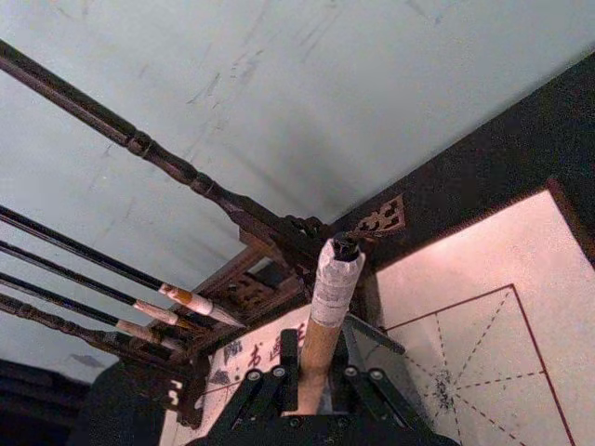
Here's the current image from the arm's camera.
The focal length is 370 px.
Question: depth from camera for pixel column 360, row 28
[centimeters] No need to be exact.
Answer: 26 cm

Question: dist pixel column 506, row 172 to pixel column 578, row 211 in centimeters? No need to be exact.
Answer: 6 cm

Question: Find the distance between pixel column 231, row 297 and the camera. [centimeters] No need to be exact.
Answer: 31 cm

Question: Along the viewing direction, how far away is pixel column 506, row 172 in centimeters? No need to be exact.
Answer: 26 cm

